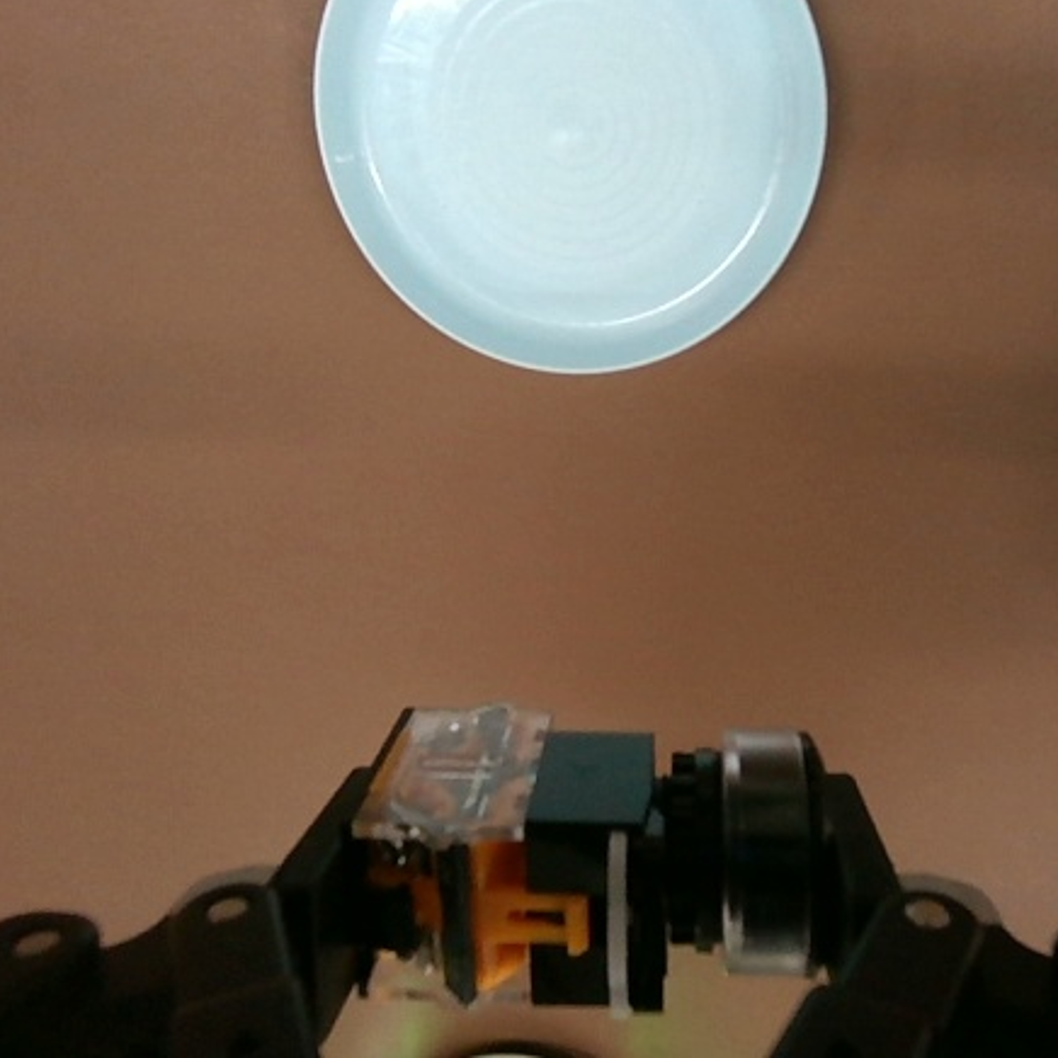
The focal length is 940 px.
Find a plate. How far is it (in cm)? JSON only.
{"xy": [569, 86], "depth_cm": 34.4}
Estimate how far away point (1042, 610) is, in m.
0.44
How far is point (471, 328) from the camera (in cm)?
37.7
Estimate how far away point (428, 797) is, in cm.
12.9
